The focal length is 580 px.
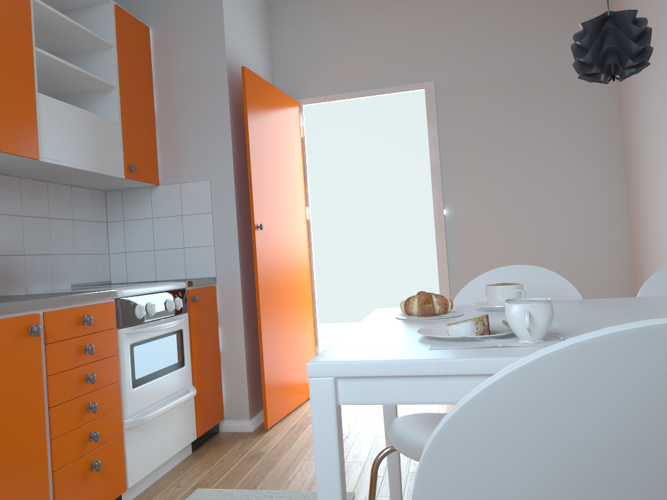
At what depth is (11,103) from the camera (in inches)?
88.2

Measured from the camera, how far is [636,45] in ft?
4.15

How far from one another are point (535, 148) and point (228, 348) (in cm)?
231

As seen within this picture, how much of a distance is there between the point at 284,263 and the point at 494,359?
9.05 ft

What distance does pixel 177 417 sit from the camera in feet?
8.88

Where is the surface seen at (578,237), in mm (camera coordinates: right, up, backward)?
(1666, 40, -3662)

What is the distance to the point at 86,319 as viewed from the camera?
2086 mm

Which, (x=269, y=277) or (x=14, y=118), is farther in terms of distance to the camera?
(x=269, y=277)

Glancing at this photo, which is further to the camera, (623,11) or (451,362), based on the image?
(623,11)

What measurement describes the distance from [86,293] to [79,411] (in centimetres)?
41

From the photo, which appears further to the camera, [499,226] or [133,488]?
[499,226]

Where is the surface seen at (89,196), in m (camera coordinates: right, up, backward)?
(-1.28, 0.27, -3.27)

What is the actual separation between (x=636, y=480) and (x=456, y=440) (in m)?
0.15

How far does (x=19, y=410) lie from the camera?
1.75m

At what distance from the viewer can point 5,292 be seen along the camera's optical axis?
103 inches

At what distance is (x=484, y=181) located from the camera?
3799 mm

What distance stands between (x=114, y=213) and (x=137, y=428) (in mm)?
1465

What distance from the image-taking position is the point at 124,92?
9.98ft

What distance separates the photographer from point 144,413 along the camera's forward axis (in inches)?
95.7

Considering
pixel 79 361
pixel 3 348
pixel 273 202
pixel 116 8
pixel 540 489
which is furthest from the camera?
pixel 273 202

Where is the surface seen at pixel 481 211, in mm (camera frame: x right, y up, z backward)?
(1090, 209, -3802)

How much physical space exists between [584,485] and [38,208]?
2.89m

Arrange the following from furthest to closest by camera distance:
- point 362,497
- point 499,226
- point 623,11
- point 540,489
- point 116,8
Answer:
point 499,226
point 116,8
point 362,497
point 623,11
point 540,489
